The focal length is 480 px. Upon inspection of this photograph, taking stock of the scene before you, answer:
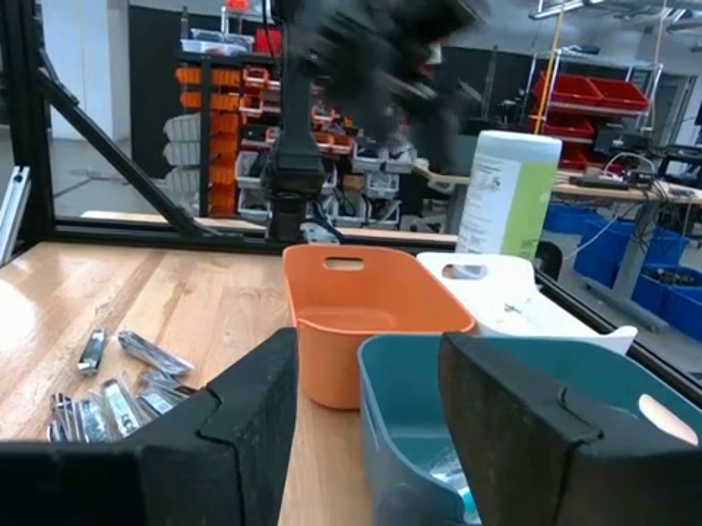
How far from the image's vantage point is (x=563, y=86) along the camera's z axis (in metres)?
3.288

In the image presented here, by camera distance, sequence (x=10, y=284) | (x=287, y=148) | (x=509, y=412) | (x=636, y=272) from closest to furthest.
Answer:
(x=509, y=412) → (x=10, y=284) → (x=287, y=148) → (x=636, y=272)

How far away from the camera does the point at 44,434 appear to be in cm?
31.5

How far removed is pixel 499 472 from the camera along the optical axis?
0.078m

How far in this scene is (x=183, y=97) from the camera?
2.592m

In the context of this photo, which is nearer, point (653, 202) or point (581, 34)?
point (653, 202)

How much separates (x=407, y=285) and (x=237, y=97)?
2.233 metres

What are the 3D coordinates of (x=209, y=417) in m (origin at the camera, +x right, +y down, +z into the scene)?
(-0.019, 0.021, 0.063)

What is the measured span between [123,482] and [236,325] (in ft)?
1.578

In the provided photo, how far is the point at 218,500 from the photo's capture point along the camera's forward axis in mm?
51

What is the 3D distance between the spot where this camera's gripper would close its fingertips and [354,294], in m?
0.438

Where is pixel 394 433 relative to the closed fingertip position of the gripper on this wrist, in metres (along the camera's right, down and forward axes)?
(0.028, 0.108, 0.245)

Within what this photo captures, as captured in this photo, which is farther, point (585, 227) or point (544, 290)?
point (585, 227)

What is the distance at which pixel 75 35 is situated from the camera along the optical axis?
161.07 inches

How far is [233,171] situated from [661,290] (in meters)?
2.629

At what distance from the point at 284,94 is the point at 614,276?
3.238m

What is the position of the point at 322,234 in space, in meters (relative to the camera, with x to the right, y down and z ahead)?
(-0.047, -0.046, 0.763)

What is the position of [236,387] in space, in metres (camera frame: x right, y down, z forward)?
(-0.018, 0.020, 0.073)

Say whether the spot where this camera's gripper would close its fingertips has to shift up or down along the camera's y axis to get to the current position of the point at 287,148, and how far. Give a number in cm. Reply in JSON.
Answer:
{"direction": "up", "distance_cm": 18.0}

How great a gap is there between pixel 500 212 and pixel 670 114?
5270 mm

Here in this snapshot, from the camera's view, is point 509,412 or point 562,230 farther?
point 562,230

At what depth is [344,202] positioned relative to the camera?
2.490m

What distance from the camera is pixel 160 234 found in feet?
2.276

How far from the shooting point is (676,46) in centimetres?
462.8

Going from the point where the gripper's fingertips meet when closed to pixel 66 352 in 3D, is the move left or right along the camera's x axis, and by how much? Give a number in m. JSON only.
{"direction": "left", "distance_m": 0.261}

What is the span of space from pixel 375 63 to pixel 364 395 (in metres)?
0.226

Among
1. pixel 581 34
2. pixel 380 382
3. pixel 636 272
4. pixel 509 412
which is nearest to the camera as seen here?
pixel 509 412
